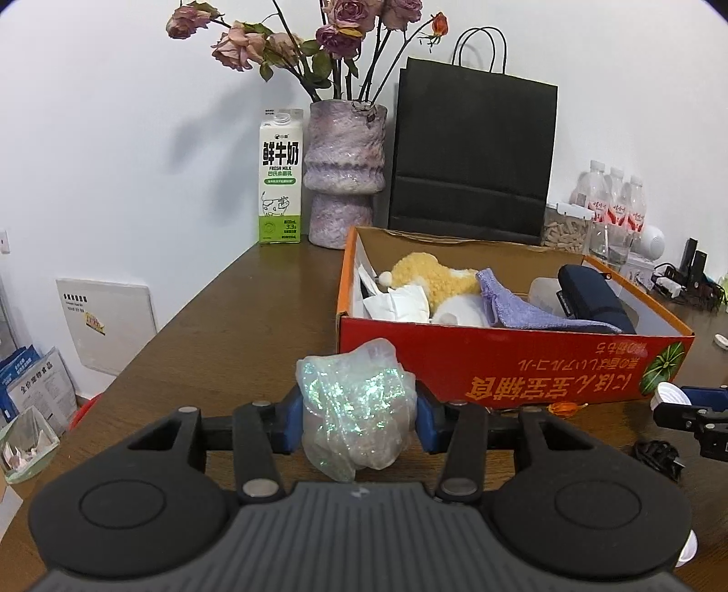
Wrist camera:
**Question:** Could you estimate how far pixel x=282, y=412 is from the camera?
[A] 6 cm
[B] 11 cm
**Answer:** B

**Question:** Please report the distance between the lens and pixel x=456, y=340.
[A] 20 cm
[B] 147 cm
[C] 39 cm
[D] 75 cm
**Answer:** A

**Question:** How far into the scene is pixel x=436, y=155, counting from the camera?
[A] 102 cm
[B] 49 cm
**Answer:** B

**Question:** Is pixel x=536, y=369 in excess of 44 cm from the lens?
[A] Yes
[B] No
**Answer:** B

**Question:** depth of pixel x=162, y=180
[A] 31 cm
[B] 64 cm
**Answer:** B

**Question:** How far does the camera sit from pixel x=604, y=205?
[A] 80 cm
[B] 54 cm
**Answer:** B

